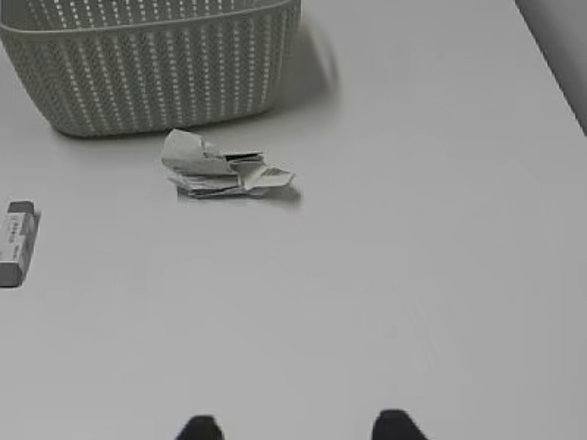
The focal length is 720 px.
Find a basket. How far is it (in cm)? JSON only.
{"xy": [151, 57], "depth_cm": 47.2}
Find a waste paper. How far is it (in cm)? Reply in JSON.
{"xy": [220, 160], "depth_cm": 47.7}
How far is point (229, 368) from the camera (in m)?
0.41
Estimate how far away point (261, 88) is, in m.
0.52
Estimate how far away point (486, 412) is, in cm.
39.4
